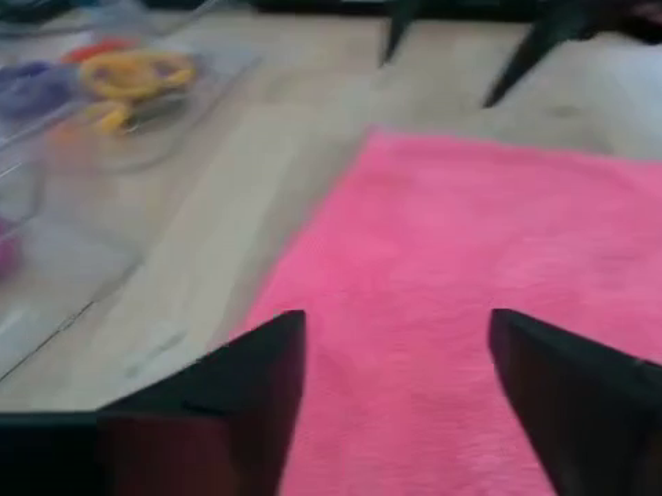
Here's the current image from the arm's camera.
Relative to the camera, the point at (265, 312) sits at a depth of 9 in.
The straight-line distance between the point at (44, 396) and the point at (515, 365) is 8 in.
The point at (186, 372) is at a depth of 3 in.
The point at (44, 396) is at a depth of 8 in.
